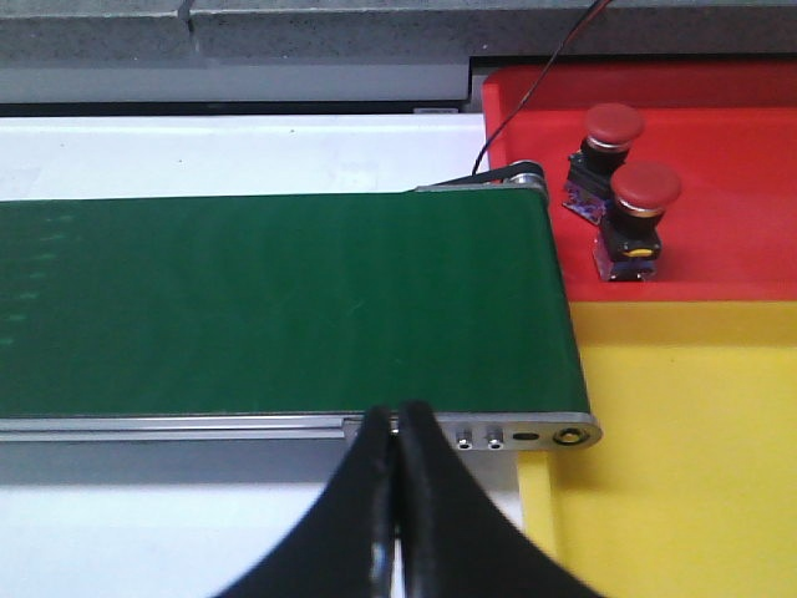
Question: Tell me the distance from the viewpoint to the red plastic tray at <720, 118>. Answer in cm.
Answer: It's roughly 51.4 centimetres from the lens.

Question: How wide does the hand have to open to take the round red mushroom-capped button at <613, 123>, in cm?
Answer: That'd be about 3.5 centimetres.

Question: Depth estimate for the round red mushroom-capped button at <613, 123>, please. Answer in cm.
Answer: Somewhere near 39.2 centimetres.

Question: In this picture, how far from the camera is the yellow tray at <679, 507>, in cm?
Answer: Its depth is about 30.6 centimetres.

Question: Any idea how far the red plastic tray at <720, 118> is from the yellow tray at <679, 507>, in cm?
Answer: Estimated: 34.8 centimetres.

